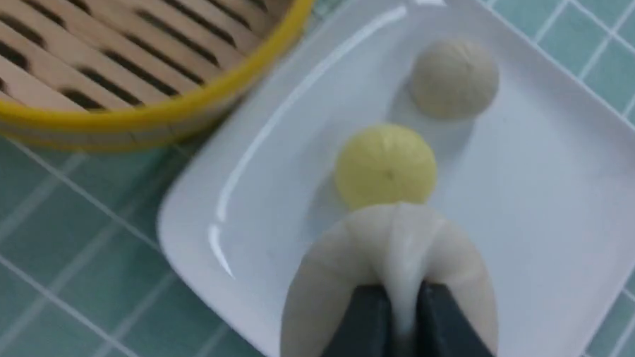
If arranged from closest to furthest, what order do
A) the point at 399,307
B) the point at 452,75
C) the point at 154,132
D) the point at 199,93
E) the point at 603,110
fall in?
the point at 399,307 → the point at 199,93 → the point at 154,132 → the point at 452,75 → the point at 603,110

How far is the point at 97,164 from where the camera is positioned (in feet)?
1.139

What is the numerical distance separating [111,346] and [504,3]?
1.014 feet

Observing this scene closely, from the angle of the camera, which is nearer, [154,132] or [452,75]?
[154,132]

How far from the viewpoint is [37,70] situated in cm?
32.8

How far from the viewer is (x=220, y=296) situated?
32.5 centimetres

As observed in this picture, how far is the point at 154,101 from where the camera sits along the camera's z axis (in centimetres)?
33.2

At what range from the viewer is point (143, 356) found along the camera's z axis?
0.332 m

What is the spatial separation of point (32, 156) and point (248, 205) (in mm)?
112

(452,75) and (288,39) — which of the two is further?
(452,75)

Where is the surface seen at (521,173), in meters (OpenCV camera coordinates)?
(0.125, -0.003, 0.382)

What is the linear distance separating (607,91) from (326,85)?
0.625 feet

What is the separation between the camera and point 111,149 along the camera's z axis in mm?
342

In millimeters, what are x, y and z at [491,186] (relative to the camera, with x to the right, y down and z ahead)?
(105, 5, 378)

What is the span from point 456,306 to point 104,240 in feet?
0.888

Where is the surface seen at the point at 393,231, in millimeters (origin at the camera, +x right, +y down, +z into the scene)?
(14, 10, 115)

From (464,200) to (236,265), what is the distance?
137 millimetres

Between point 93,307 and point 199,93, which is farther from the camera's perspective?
point 93,307

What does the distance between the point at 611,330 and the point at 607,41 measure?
18.9 cm

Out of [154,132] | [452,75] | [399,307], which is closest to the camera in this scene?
[399,307]

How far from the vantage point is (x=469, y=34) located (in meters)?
0.388

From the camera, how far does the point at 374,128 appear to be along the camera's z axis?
0.343 meters

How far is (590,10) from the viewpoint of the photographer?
0.418 m
